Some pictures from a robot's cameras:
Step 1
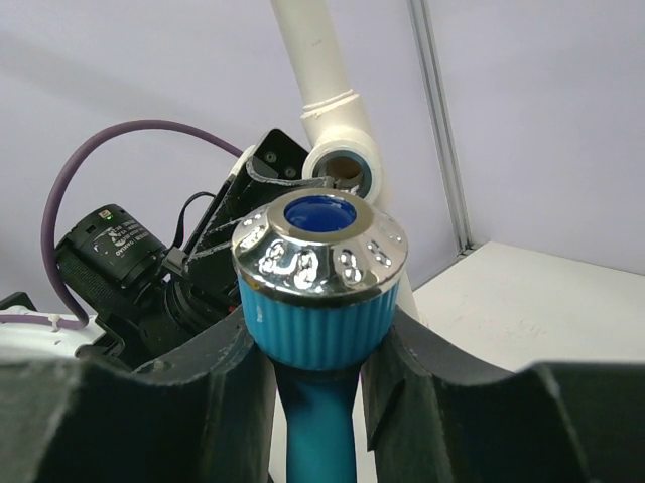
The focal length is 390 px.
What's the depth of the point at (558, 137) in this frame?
It's roughly 703 mm from the lens.

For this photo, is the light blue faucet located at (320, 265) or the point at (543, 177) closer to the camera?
The light blue faucet located at (320, 265), by the look of it.

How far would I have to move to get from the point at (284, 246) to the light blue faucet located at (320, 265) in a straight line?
Looks like 9 mm.

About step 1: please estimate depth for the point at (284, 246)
I'd say 83 mm.

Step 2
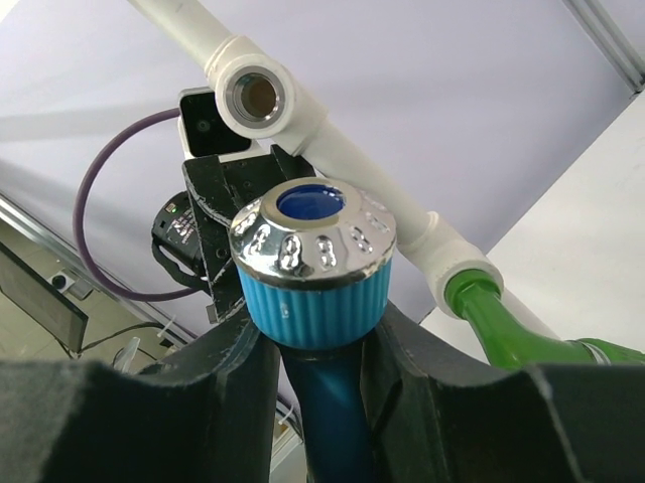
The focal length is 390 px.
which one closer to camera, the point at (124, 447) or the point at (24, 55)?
The point at (124, 447) is closest.

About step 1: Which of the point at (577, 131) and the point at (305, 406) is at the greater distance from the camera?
Probably the point at (577, 131).

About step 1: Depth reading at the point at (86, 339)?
314 mm from the camera.

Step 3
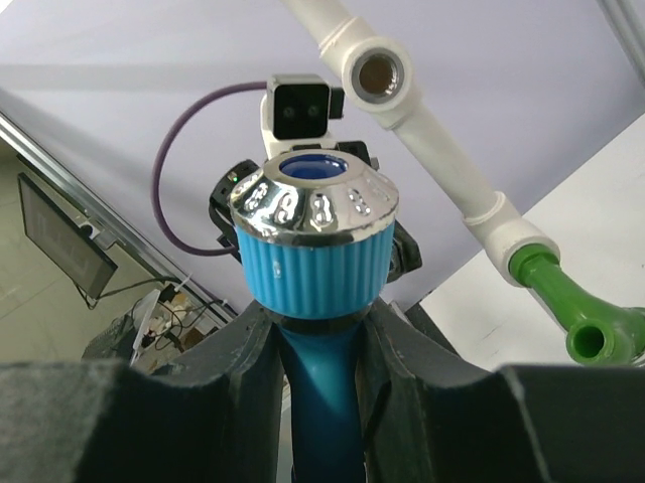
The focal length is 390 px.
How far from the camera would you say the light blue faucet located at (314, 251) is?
Close to 85 mm.

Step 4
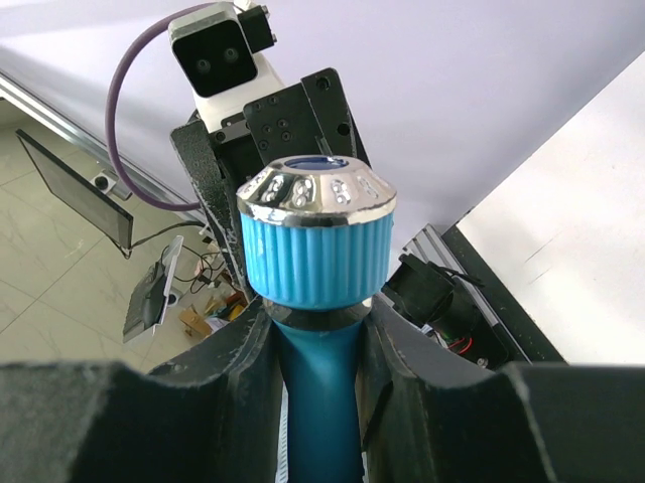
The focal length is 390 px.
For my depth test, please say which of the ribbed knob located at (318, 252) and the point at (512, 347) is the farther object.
The point at (512, 347) is the farther one.

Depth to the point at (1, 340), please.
Around 2189 mm.

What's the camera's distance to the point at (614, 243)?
Roughly 470 mm from the viewpoint.

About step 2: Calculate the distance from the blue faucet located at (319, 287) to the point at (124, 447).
Estimated: 63 mm.

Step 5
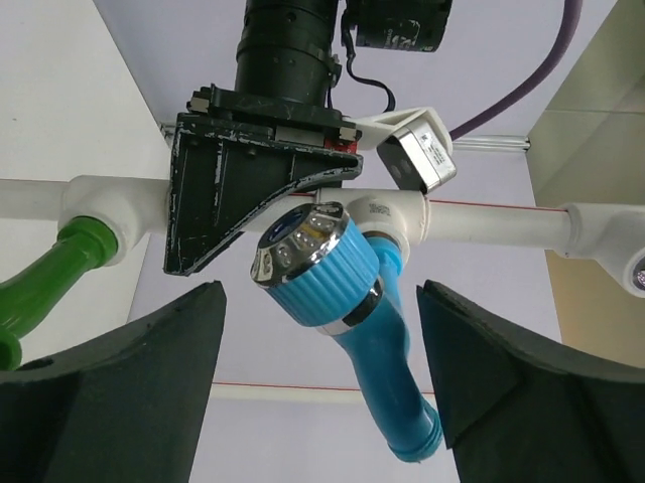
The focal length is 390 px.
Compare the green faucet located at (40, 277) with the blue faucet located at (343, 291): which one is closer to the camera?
Looks like the blue faucet.

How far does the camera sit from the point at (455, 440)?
I'd estimate 108 mm.

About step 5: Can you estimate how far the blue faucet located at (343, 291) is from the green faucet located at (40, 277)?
About 138 mm.

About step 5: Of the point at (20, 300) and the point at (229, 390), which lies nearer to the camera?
The nearer one is the point at (20, 300).

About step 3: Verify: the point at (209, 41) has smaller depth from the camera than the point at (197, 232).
Yes

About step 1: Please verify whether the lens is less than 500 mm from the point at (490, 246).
No

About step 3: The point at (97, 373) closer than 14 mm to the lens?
No

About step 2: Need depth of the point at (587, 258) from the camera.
It's roughly 560 mm from the lens.

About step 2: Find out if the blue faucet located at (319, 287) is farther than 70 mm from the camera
Yes

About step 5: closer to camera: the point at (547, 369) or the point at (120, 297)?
the point at (547, 369)

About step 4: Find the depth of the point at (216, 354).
The point at (216, 354) sits about 81 mm away.

